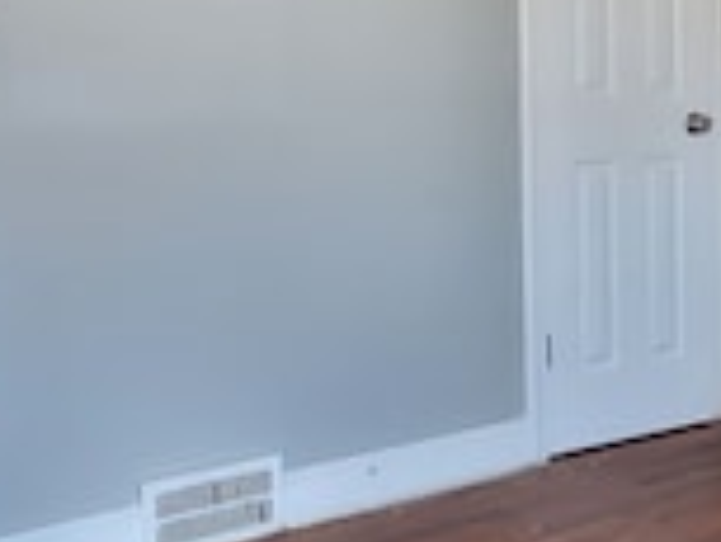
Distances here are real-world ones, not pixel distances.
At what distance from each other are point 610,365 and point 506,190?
0.61 metres

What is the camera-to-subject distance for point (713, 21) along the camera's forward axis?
3786mm

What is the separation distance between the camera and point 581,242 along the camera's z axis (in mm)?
3641

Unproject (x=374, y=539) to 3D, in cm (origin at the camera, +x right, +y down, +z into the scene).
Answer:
(5, 59, 314)

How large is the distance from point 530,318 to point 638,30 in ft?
2.78

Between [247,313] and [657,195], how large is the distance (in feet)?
4.19

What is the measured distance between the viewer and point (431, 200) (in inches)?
133

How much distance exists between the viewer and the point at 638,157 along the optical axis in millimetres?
3695

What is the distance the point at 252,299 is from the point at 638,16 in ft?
4.42

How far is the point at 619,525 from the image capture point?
10.3 feet

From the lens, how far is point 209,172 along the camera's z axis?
120 inches

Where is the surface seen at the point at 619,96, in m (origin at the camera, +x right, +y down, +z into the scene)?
(0.72, -0.48, 3.63)

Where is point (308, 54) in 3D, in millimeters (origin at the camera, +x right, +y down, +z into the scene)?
(-107, -505, 3146)

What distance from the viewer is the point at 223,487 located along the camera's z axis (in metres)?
3.15

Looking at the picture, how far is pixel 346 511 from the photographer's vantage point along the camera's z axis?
3.32m

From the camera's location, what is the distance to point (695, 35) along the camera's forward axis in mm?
3755
